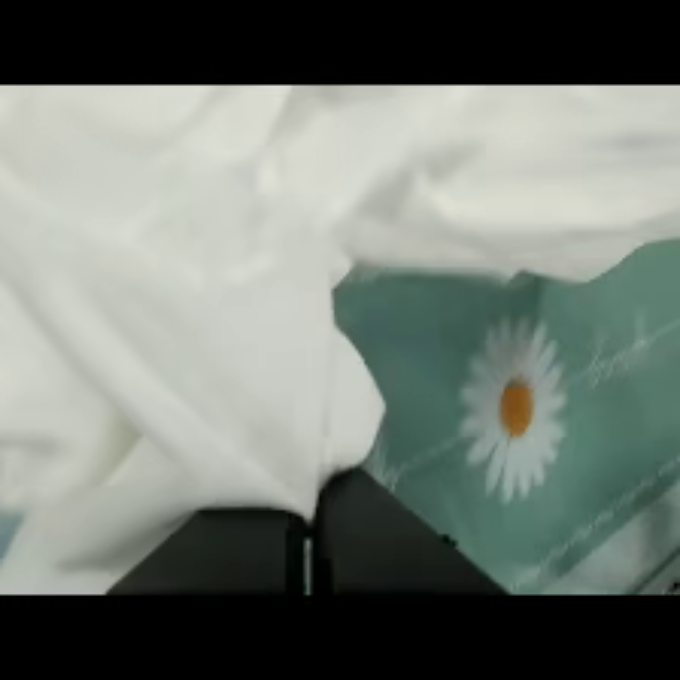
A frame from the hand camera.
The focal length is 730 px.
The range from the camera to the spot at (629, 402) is 61.7 centimetres.
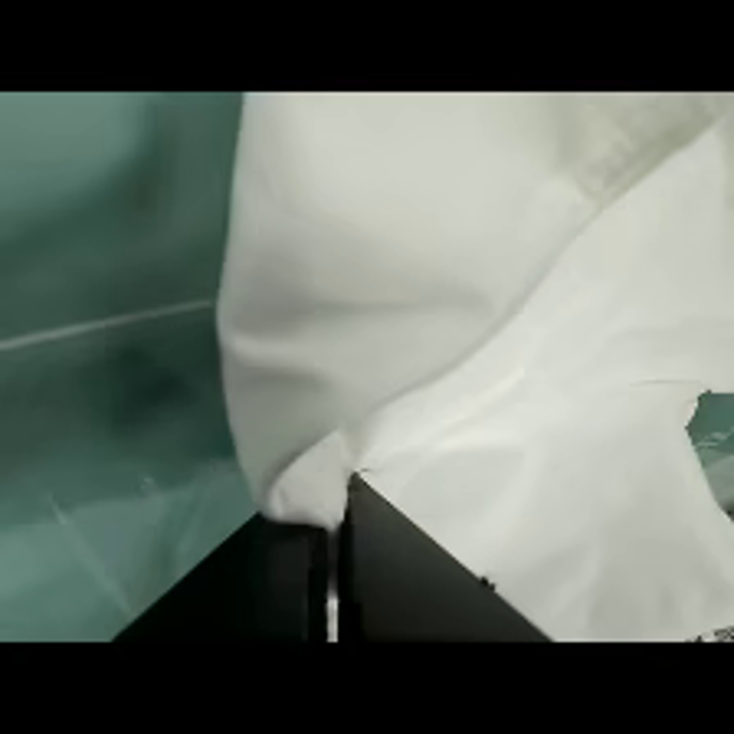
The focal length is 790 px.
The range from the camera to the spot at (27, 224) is 11.6 centimetres.
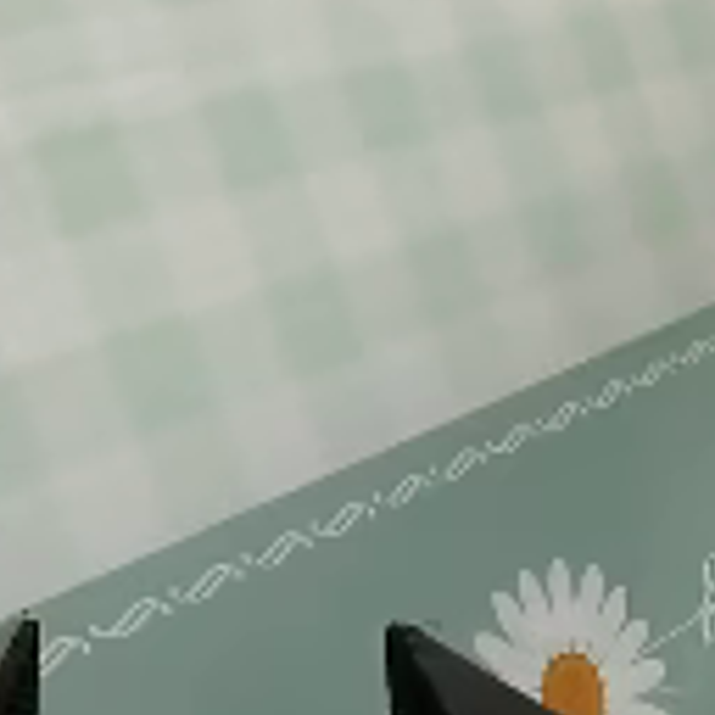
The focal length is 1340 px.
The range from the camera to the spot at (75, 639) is 44.3 centimetres.
